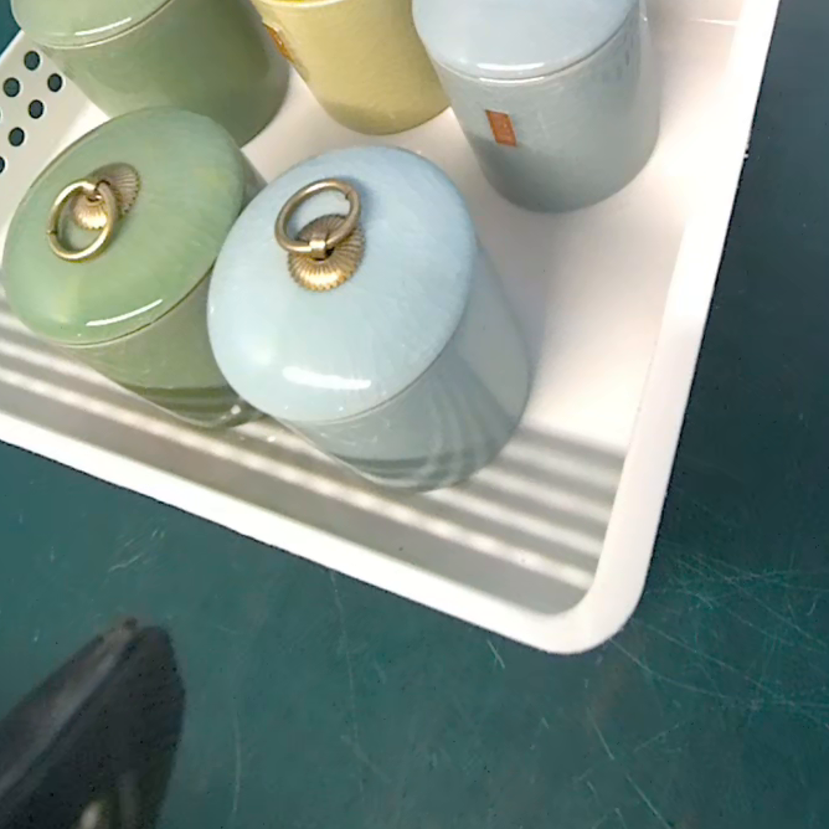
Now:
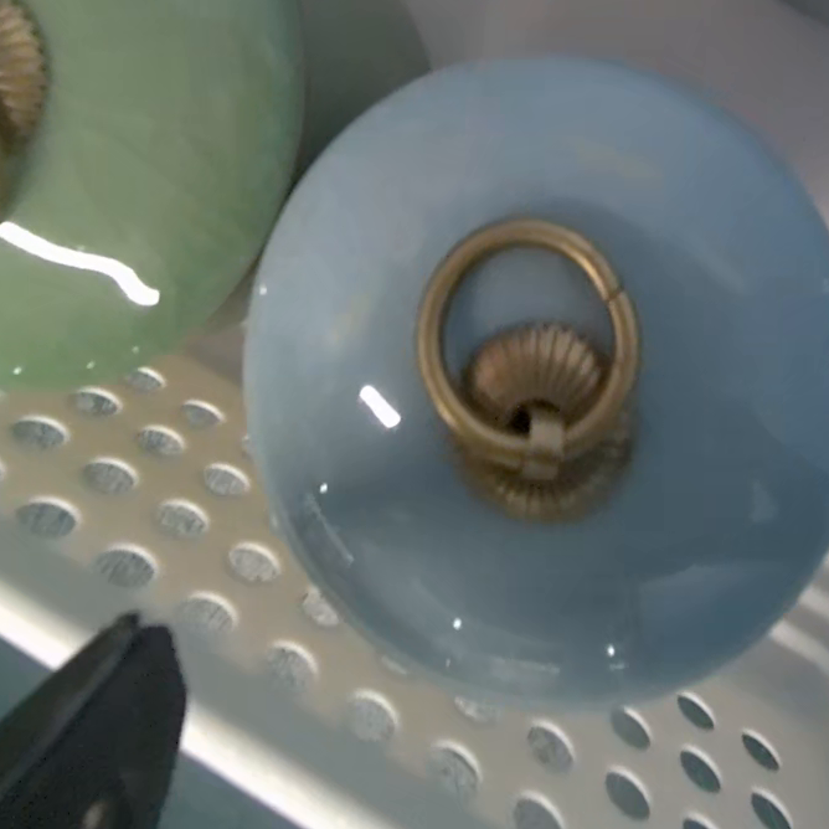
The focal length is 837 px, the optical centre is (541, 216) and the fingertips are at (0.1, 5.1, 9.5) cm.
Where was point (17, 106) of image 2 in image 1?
[126, 198]
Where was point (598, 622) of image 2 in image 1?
[353, 330]
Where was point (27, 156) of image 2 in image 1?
[126, 218]
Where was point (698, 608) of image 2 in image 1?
[397, 322]
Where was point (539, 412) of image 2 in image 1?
[320, 240]
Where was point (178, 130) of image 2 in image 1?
[188, 201]
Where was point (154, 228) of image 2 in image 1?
[175, 240]
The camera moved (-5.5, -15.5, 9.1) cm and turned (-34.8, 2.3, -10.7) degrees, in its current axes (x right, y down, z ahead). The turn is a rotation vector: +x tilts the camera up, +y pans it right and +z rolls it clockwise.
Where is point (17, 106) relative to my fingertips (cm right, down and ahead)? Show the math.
In image 1: (126, 198)
Lens distortion: small
With the camera's turn undone = (126, 198) rotated by (34.8, -2.3, 10.7) degrees = (30, -518)
Disparity in y = -518 - 106 = -624 px
Pixels from centre = -518 - 216 = -734 px
Depth = (focal length * move down - pixels from centre * move ahead) / disparity = (837 * (-15.5) - (-734) * 9.1) / (-624) = (-12973.5 - (-6679.4)) / (-624) = -6294.1 / (-624) = 10.1 cm
Right of the camera = (x - centre x) * depth / focal length = (17 - 541) * 10.1 / 837 = -6.3 cm
Down from the camera = (y - centre y) * depth / focal length = (106 - 216) * 10.1 / 837 = -1.3 cm
From the fingertips = (right, down, depth) - fingertips = (-6.3, -1.3, 10.1) - (0.1, 5.1, 9.5) = (-6.4, -6.4, 0.6) cm
Is that point where the fingertips would close? no
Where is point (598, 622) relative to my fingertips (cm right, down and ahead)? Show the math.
In image 1: (353, 330)
Lens distortion: small
With the camera's turn undone = (353, 330) rotated by (34.8, -2.3, 10.7) degrees = (323, -259)
Disparity in y = -259 - 622 = -881 px
Pixels from centre = -259 - 216 = -475 px
Depth = (focal length * move down - pixels from centre * move ahead) / disparity = (837 * (-15.5) - (-475) * 9.1) / (-881) = (-12973.5 - (-4322.5)) / (-881) = -8651 / (-881) = 9.8 cm
Right of the camera ≈ 0.7 cm
Down from the camera ≈ 4.5 cm
From the fingertips = (right, down, depth) - fingertips = (0.7, 4.5, 9.8) - (0.1, 5.1, 9.5) = (0.6, -0.6, 0.3) cm
Is that point where the fingertips would close? maybe
